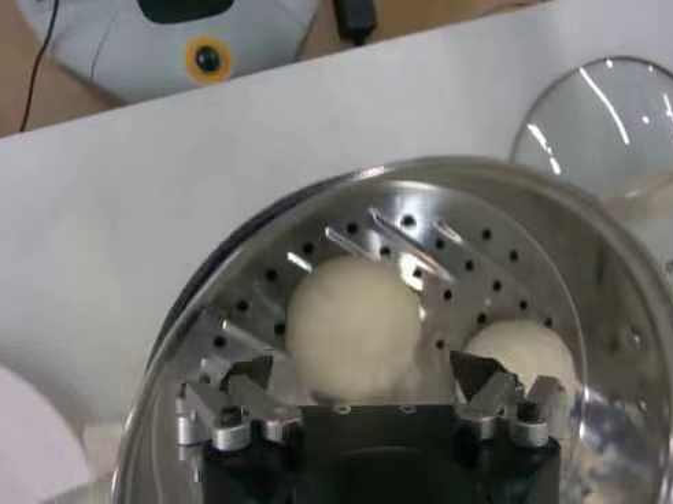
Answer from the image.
From this vantage point, how far off is the bun at pixel (354, 326)?
A: 4.6 inches
B: 9.5 inches
B
From this vantage point, how far off is pixel (607, 269)?
A: 10.4 inches
B: 5.0 inches
C: 21.7 inches
A
From this vantage point, how far off is pixel (551, 134)?
A: 12.9 inches
B: 18.5 inches
B
From this vantage point, how far off is pixel (437, 100)?
A: 10.9 inches
B: 17.2 inches
C: 6.9 inches
D: 4.4 inches
B
From this vantage point, how far off is pixel (642, 389)?
A: 4.6 inches
B: 10.6 inches
C: 7.0 inches
B
From this vantage point, how far off is pixel (170, 103)?
A: 14.8 inches
B: 7.3 inches
C: 3.7 inches
D: 1.8 inches
A
